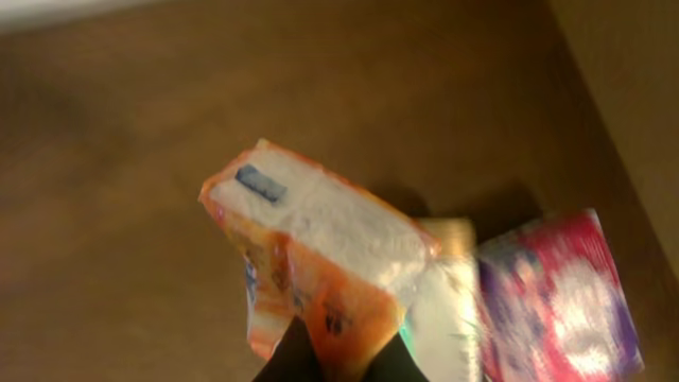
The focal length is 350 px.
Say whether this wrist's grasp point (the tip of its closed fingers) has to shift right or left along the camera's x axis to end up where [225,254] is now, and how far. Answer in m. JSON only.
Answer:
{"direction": "left", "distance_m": 0.077}

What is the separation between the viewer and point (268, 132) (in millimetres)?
261

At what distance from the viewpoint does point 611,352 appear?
261mm

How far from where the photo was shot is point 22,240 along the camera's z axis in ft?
0.670

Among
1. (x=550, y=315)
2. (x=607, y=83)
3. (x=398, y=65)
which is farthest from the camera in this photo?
(x=607, y=83)

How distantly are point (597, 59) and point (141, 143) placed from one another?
0.468 meters

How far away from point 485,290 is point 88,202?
11.22 inches

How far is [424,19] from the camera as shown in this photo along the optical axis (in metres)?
0.324

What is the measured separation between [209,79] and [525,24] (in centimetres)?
33.3

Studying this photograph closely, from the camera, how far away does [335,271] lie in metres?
0.071

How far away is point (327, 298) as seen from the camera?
0.069 meters

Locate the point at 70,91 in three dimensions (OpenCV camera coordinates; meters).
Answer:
(-0.173, -0.064, 0.222)

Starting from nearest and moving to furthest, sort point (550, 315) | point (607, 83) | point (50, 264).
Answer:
point (50, 264), point (550, 315), point (607, 83)

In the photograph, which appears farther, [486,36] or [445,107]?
[486,36]

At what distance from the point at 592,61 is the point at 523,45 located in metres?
0.096

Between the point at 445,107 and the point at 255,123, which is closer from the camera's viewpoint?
the point at 255,123

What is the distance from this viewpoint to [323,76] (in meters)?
0.281

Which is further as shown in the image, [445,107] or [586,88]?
[586,88]

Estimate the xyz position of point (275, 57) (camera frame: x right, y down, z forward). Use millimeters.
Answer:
(-48, -104, 270)

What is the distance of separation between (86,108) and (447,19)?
0.314 metres

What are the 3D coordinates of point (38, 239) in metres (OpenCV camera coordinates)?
(-0.181, 0.030, 0.207)

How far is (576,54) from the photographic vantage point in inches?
15.38

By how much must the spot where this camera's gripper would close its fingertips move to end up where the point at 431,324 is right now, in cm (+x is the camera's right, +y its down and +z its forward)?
(6.7, 6.0, 14.7)

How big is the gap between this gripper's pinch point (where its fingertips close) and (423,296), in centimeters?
16.1

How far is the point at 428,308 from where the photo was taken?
0.787 feet

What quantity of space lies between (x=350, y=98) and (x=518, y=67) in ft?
0.644

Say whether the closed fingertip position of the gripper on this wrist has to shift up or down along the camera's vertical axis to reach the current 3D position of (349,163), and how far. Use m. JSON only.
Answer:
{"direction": "up", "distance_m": 0.056}
